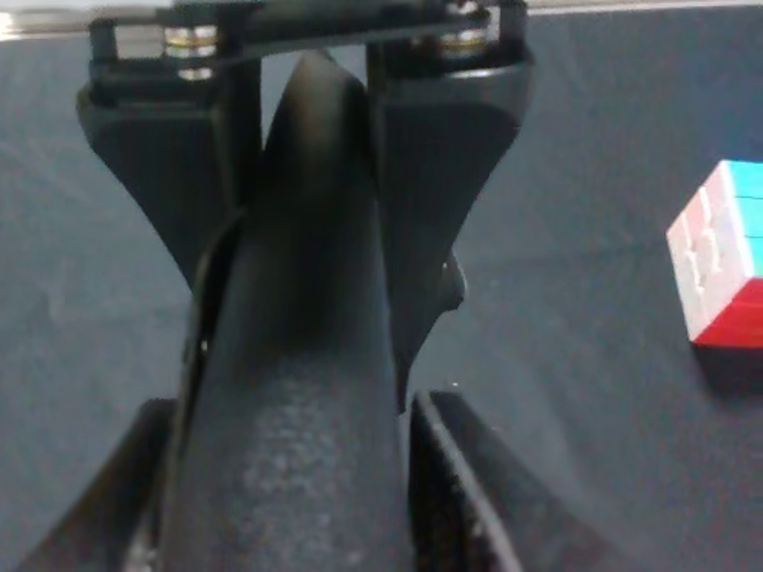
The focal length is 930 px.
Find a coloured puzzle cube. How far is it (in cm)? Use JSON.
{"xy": [725, 255], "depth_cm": 36.4}
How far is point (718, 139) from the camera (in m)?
0.460
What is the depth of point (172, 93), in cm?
13.5
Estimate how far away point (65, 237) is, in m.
0.392
